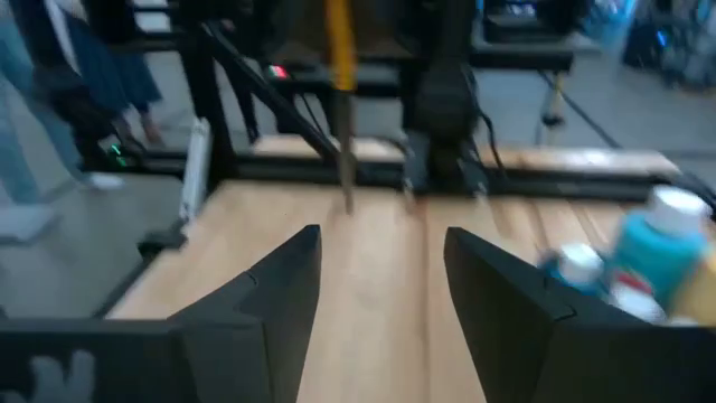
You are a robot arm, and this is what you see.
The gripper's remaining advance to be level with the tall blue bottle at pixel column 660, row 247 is 13 cm.
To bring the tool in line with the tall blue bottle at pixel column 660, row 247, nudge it right.
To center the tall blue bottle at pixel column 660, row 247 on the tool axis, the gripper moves 20 cm to the right and 6 cm down.
